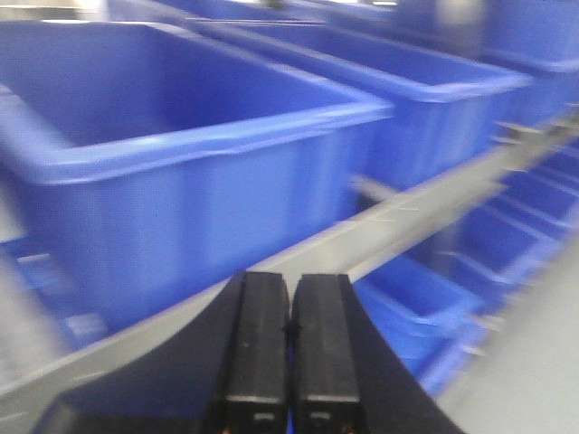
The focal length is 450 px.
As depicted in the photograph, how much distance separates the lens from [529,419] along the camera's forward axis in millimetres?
1228

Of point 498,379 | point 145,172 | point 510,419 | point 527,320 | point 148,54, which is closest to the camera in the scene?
point 145,172

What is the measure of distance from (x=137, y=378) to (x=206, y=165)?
0.29 m

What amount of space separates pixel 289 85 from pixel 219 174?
9.46 inches

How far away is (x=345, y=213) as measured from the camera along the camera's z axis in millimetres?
544

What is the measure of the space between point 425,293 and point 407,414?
101.4 cm

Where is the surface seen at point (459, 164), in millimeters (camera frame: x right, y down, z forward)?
(307, -55, 757)

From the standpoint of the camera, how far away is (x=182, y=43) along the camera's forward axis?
2.225 ft

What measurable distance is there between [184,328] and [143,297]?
0.950 ft

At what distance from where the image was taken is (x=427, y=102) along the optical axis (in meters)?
0.59

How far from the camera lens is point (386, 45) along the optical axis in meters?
0.94

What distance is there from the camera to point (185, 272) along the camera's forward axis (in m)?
0.39

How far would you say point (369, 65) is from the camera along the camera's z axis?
3.136ft

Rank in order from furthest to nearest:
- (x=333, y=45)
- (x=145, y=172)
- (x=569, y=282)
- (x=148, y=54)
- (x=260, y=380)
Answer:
(x=569, y=282), (x=333, y=45), (x=148, y=54), (x=145, y=172), (x=260, y=380)

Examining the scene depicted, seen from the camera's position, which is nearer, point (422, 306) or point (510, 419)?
point (422, 306)

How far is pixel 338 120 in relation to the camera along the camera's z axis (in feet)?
1.47

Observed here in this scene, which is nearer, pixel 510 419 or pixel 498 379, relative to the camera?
pixel 510 419

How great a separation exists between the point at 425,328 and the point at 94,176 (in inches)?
28.45

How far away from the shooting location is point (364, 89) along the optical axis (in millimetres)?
663

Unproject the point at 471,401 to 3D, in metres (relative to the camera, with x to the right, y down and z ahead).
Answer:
(0.547, 0.579, 1.265)

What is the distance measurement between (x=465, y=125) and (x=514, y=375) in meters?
1.01

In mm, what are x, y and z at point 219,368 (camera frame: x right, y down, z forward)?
(-10, 29, 75)
